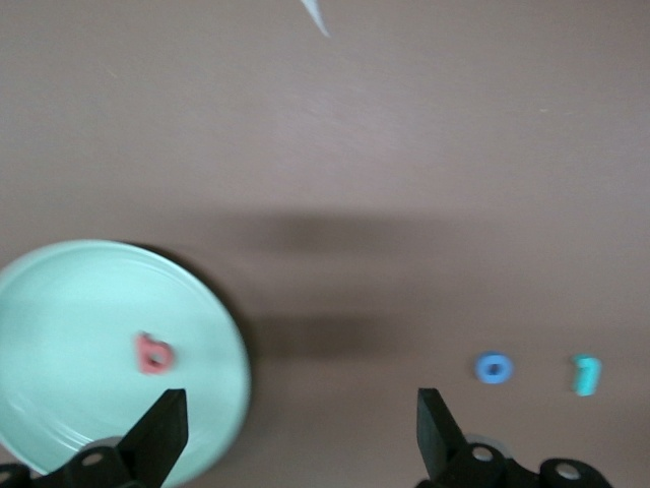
[INFO] sensor-to-point at 310,206 distance: 288 millimetres
[INFO] green plate pixel: 61,337
[INFO] depth at the point at 635,328: 310 millimetres
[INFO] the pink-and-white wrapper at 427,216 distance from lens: no pink-and-white wrapper in view
